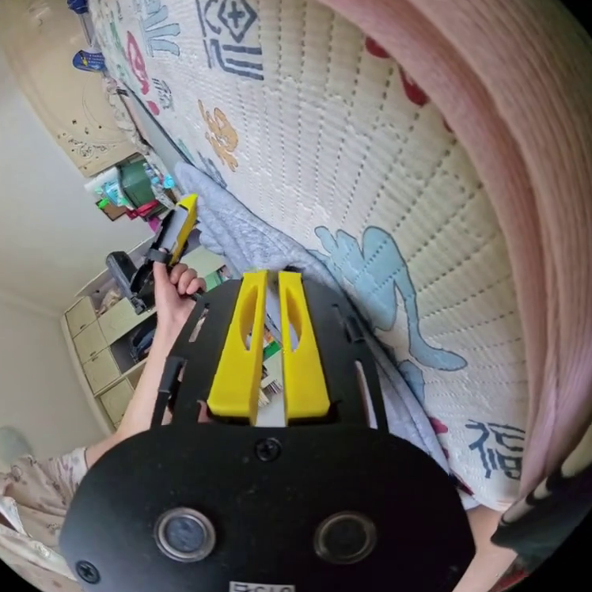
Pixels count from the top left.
Which sits further from the lens, pixel (317, 392) or pixel (211, 472)? Reply in plain English.
Farther: pixel (317, 392)

I want to know how far pixel (245, 464) is from the camera. Report lengths in meters. Reply in plain English.
Depth: 0.044 m.

Estimate how far from the lens pixel (220, 446) is. Report lengths in meters. Reply in plain English.
It's 0.046 m away.

How far is pixel (329, 452) from me, looking through this camera? Report lengths in meters. Reply in plain English.
I'd say 0.048 m.

Estimate depth: pixel (260, 464). Report lengths in meters. Reply in plain English.
The depth is 0.044 m.

